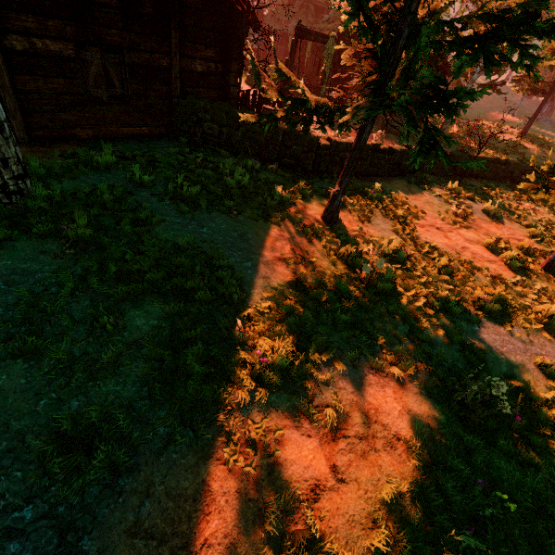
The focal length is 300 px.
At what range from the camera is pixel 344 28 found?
6446mm

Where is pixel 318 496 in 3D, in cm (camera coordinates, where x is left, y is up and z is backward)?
(-44, -237, -318)

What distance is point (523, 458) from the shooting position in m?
3.99

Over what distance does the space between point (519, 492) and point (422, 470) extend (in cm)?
130

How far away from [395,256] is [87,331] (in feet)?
20.5

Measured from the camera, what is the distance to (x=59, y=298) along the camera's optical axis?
412 centimetres

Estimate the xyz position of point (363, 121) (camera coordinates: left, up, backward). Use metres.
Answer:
(-1.72, 3.09, -5.86)

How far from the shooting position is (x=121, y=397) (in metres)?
3.36

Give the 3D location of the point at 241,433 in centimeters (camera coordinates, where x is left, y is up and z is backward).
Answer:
(41, -179, -340)

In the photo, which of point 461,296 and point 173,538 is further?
point 461,296

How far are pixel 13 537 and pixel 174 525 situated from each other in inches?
48.3

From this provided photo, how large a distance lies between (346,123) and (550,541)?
6712mm

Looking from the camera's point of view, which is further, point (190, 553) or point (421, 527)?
point (421, 527)

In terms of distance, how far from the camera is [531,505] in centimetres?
355

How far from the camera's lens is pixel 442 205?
33.1ft

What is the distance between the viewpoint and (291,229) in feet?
22.2

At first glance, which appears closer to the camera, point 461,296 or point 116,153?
point 461,296

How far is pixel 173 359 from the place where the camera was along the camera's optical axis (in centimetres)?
379

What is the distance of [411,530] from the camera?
3.18 metres

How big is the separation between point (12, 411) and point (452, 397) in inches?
209

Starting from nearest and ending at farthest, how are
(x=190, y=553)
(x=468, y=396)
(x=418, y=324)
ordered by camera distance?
(x=190, y=553)
(x=468, y=396)
(x=418, y=324)

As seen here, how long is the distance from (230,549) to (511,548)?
10.5 feet

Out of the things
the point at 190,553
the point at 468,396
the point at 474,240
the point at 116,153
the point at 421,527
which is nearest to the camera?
the point at 190,553
